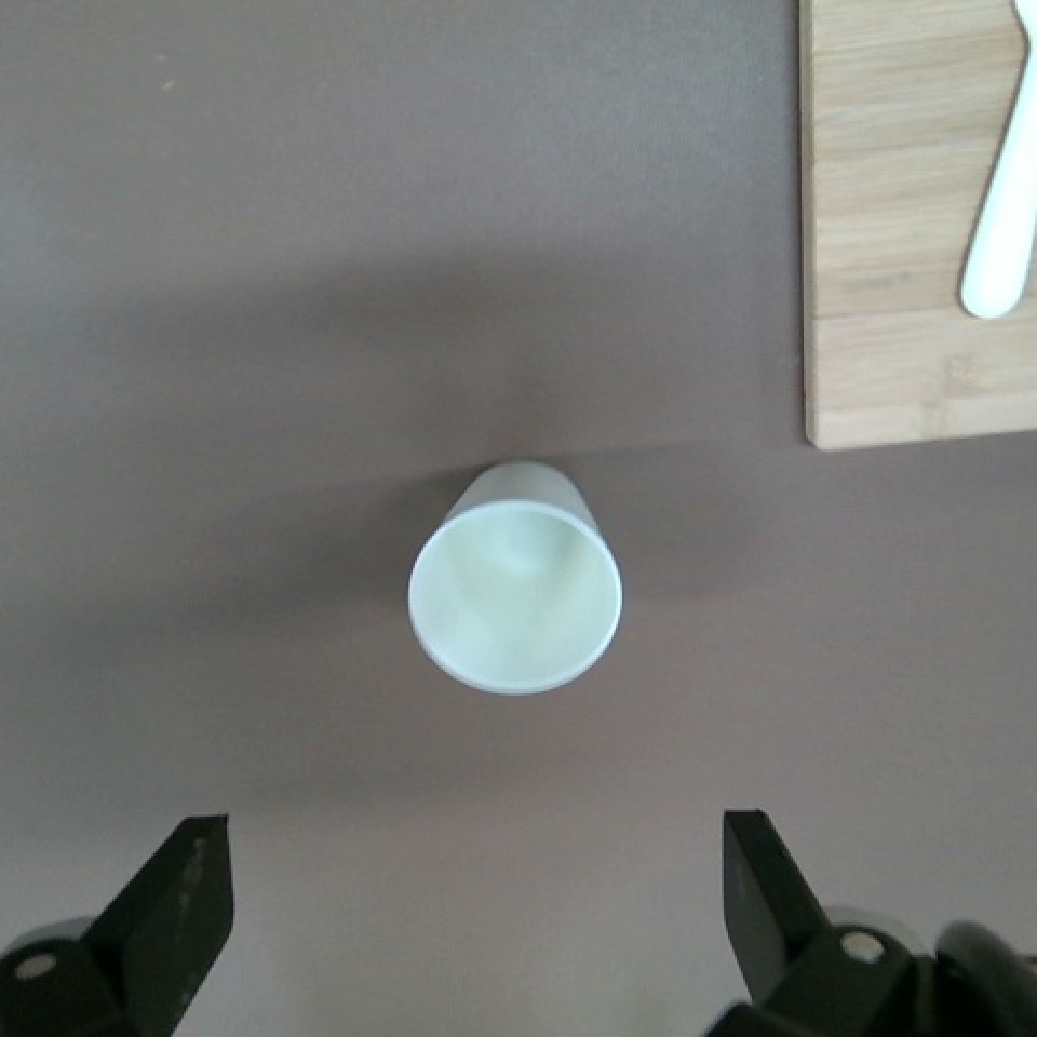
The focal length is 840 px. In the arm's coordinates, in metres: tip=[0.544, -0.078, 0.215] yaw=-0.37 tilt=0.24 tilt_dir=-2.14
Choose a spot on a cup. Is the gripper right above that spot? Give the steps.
Cup: at (519, 541)
Going straight down, the gripper lands at: (525, 483)
Error right in the image ≈ -0.003 m
Error up in the image ≈ -0.027 m
Image right, in the arm's axes = (cos(yaw), sin(yaw)) = (cos(-0.37), sin(-0.37)) = (0.932, -0.362)
Image up, in the arm's axes = (-sin(yaw), cos(yaw)) = (0.362, 0.932)
Move = error right × image right + error up × image up = -0.003 × (0.932, -0.362) + (-0.027) × (0.362, 0.932) = (-0.013, -0.024) m
Goal = tip + move = (0.544, -0.078) + (-0.013, -0.024) = (0.531, -0.102) m
Length of the move = √((-0.013)² + (-0.024)²) = 0.027 m
Lined up (within 0.02 m)? 0.027 ≥ 0.02, so no
